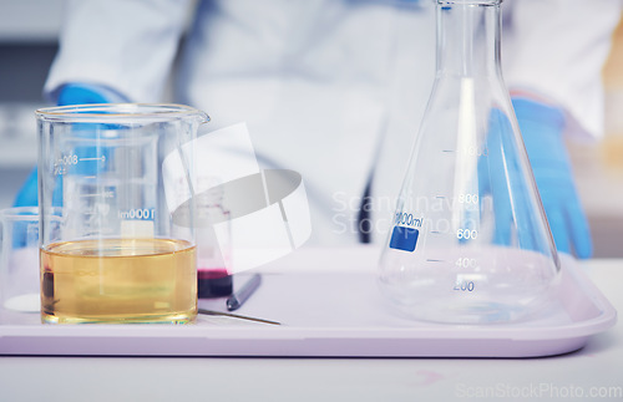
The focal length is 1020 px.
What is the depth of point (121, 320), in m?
0.626
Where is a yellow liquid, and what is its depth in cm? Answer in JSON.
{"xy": [118, 281], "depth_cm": 62.2}
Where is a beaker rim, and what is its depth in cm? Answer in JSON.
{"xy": [120, 112], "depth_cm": 66.7}
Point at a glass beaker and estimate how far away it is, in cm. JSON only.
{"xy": [116, 213], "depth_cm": 64.3}
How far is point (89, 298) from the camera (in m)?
0.623
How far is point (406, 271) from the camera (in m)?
0.670
